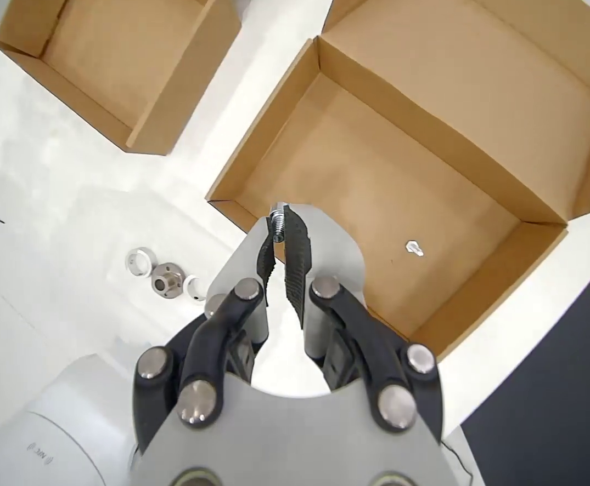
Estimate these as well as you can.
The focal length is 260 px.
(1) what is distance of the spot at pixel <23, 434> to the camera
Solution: Close to 355 mm.
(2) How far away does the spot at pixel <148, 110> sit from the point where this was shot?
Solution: The spot at pixel <148, 110> sits about 297 mm away.
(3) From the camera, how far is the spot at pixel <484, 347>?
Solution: It's 337 mm away.
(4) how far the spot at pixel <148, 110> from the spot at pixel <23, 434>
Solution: 478 mm or so.
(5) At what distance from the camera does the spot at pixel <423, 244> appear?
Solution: The spot at pixel <423, 244> sits about 326 mm away.
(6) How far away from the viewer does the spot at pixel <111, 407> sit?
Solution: I'd say 432 mm.
